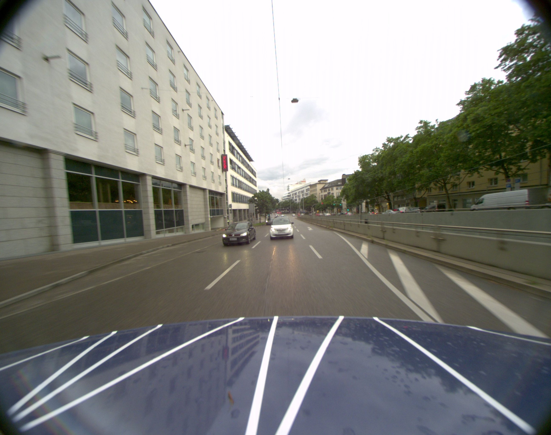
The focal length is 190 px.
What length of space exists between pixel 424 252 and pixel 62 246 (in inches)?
630

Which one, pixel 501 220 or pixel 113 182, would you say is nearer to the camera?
pixel 501 220

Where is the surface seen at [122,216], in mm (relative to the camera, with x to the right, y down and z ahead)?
(-11000, -202, 13802)

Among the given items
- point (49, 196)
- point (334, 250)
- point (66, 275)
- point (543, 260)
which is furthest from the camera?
point (49, 196)

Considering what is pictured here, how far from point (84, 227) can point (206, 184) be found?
16.9 metres

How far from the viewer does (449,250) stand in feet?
18.3

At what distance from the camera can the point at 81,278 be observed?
574 centimetres

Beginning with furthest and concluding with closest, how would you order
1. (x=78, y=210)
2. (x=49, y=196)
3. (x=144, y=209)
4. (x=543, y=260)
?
(x=144, y=209), (x=78, y=210), (x=49, y=196), (x=543, y=260)

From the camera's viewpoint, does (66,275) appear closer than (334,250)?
Yes

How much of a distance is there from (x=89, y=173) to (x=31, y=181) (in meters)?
2.83

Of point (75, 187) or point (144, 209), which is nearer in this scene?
point (75, 187)

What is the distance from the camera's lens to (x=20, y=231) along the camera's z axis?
848 centimetres

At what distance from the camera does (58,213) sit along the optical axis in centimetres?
955

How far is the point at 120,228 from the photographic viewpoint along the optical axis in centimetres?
1366

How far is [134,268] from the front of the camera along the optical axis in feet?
23.8

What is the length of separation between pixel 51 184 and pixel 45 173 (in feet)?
1.94

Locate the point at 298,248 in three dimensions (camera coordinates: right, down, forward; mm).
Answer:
(1104, 1482, 9829)

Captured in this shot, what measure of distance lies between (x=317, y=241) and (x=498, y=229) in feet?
37.4

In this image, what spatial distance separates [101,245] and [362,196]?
7104 cm

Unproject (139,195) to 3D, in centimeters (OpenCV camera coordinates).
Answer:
(-1103, -191, 1558)

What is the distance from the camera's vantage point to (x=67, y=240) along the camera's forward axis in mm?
9880

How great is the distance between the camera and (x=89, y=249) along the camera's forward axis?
11.1 meters

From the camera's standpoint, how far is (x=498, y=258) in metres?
4.30
